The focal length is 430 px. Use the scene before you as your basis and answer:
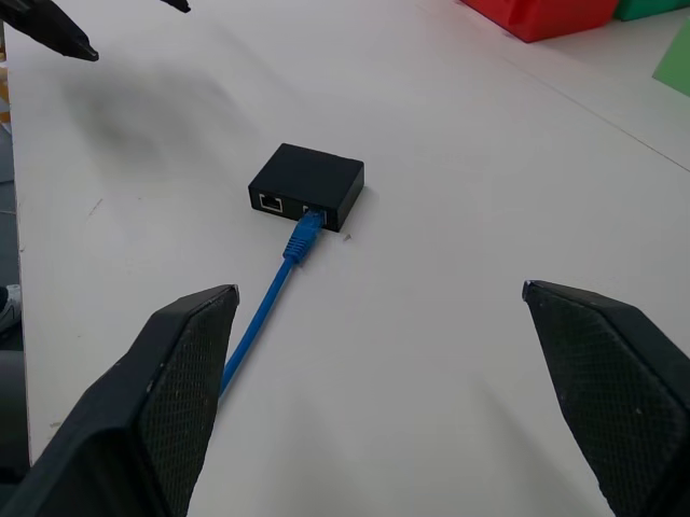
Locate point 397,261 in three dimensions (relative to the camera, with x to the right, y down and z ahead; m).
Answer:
(0.030, 0.001, 0.224)

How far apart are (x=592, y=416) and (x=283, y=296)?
0.497ft

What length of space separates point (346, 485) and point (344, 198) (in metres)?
0.140

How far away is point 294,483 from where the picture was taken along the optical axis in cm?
14.1

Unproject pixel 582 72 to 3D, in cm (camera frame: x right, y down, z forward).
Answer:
(20.8, -15.9, 35.9)

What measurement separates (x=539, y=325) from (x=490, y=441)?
0.070 metres

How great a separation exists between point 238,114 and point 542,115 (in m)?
0.228

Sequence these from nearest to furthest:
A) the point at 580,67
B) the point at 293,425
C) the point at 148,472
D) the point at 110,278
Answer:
the point at 148,472 < the point at 293,425 < the point at 110,278 < the point at 580,67

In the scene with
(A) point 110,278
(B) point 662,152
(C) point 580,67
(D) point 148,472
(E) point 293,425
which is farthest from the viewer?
(C) point 580,67

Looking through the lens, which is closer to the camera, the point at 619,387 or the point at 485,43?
the point at 619,387

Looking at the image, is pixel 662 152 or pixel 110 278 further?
pixel 662 152

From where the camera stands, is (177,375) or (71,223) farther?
(71,223)

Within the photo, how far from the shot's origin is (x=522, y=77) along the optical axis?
355 millimetres

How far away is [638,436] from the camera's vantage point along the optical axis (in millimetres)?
64

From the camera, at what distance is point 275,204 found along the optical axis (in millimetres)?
240

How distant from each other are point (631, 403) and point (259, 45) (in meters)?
0.401

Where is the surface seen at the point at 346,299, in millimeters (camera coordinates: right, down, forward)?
(3, 20, 207)

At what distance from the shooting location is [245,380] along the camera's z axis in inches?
6.93

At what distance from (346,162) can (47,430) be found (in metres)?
0.193

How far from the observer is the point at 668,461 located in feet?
0.198

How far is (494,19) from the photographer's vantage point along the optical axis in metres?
0.422

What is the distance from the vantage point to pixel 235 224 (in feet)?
0.792

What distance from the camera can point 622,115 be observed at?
12.53 inches
